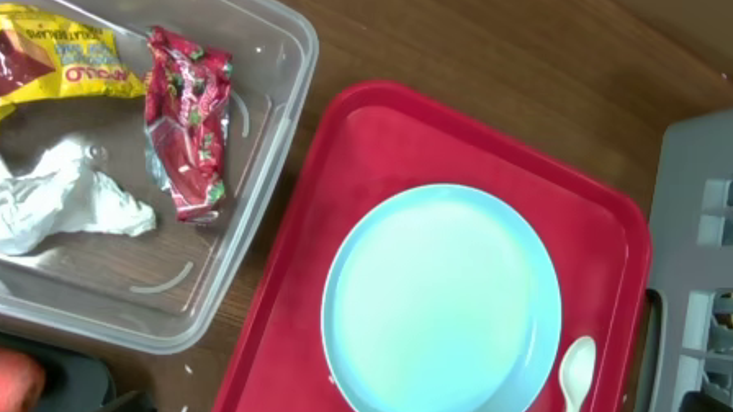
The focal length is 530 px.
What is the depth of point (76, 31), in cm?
30.0
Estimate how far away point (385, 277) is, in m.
0.38
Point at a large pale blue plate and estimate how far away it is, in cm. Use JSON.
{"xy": [440, 298], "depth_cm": 39.4}
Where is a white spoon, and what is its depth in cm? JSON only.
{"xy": [578, 360], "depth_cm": 42.4}
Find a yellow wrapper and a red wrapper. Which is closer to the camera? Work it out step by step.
Yellow wrapper: pixel (7, 56), depth: about 26.9 cm
Red wrapper: pixel (188, 77), depth: about 32.9 cm
Depths: 26.9 < 32.9
Closer to the camera: yellow wrapper
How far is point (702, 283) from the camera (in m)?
0.41
